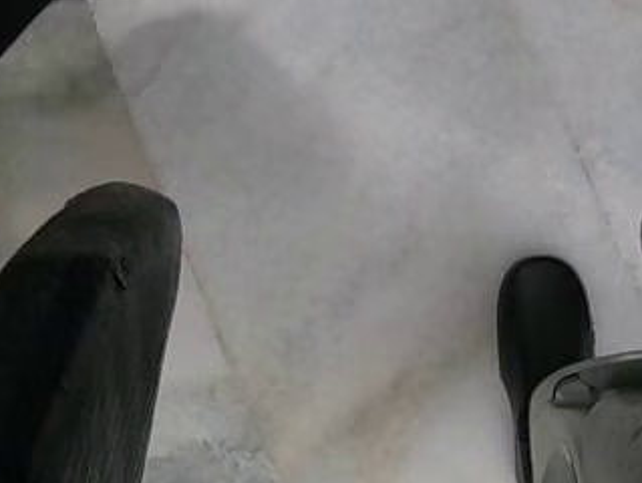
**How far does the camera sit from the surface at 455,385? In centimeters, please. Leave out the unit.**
64.1

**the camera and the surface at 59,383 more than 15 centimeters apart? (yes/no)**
no

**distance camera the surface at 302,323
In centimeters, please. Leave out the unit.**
66.0

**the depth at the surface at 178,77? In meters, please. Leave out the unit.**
0.666

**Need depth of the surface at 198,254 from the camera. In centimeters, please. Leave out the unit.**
67.2

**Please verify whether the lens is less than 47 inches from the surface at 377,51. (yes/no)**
yes

